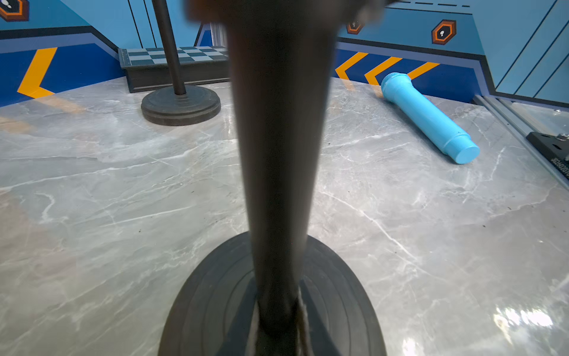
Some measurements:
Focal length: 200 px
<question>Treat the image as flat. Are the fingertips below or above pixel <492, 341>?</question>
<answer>Above</answer>
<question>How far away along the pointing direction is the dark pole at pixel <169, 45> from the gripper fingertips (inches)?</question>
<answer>Roughly 9.7 inches</answer>
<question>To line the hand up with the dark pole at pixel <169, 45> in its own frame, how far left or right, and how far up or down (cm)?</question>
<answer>Left by 14.6 centimetres and up by 11.2 centimetres</answer>
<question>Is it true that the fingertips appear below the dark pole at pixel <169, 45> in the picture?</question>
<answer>Yes</answer>
